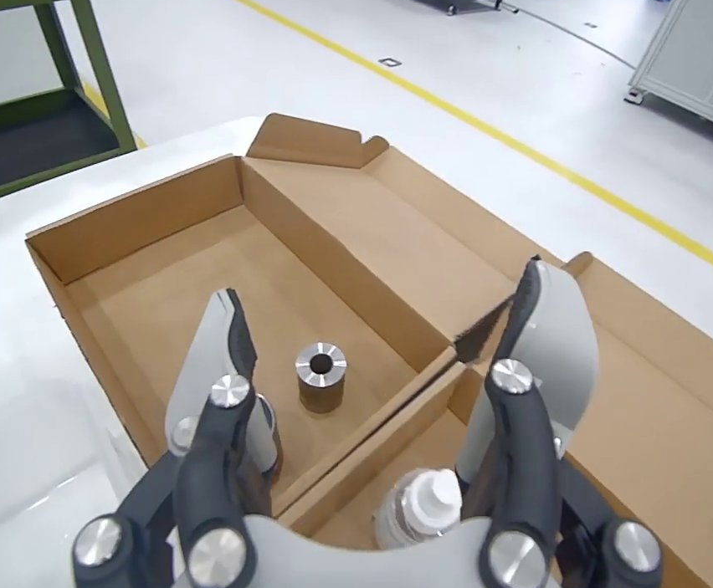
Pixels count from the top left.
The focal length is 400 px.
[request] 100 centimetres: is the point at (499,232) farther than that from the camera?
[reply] No
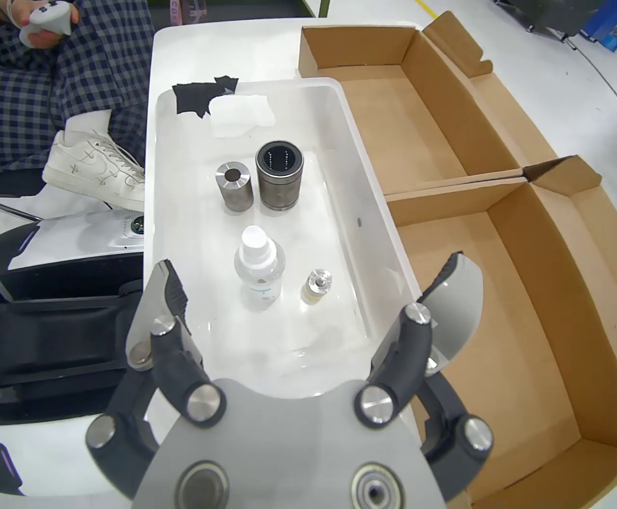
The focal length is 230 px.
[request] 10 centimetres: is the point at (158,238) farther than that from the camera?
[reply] Yes
